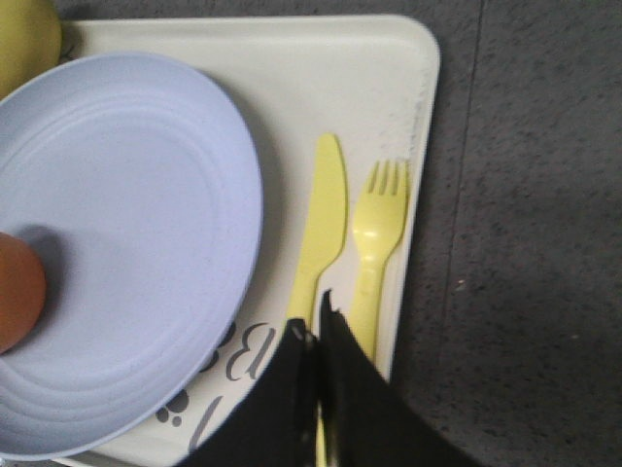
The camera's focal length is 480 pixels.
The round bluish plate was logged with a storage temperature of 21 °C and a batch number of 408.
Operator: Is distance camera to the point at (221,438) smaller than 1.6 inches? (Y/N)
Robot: N
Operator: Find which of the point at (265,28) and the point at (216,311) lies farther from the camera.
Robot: the point at (265,28)
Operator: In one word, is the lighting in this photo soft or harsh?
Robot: Soft
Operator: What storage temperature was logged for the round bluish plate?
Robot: 21 °C
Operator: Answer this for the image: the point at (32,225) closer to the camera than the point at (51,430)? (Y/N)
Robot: N
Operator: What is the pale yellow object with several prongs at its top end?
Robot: It is a fork.
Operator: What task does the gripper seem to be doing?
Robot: Handling tableware on a tray
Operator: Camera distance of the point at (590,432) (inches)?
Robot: 7.9 inches
